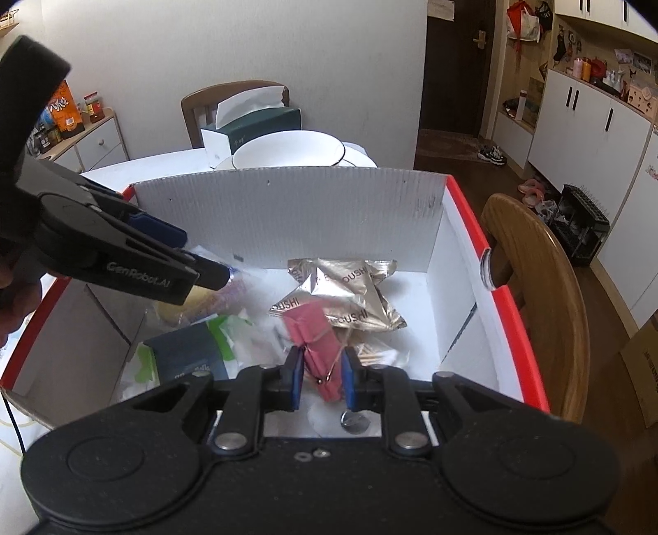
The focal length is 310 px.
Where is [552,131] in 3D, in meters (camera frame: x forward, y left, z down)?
(1.465, -1.572, -1.024)

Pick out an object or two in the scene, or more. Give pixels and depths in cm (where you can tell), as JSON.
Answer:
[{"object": "dark blue pack", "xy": [185, 350], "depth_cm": 16.9}, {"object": "green-and-white wrapper", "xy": [230, 329], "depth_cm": 16.5}, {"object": "pink binder clip", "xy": [317, 342]}]

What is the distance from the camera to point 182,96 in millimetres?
969

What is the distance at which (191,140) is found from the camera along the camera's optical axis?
1088 mm

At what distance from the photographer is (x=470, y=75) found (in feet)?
6.80

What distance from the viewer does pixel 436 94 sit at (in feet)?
7.38

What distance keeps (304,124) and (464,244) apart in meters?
1.10

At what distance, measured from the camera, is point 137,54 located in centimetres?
79.6

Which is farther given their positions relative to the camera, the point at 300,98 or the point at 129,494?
the point at 300,98

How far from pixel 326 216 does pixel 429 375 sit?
0.15 m

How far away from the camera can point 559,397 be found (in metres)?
0.17

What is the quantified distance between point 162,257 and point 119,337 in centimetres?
14.8

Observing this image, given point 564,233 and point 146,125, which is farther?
point 564,233

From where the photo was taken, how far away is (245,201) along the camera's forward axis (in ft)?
0.80

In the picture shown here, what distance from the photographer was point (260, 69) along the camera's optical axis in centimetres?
92.3

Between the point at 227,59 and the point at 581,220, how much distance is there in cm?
197.3

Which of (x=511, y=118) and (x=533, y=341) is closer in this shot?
(x=533, y=341)

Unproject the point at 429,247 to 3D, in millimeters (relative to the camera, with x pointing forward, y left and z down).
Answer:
(263, -96, -31)
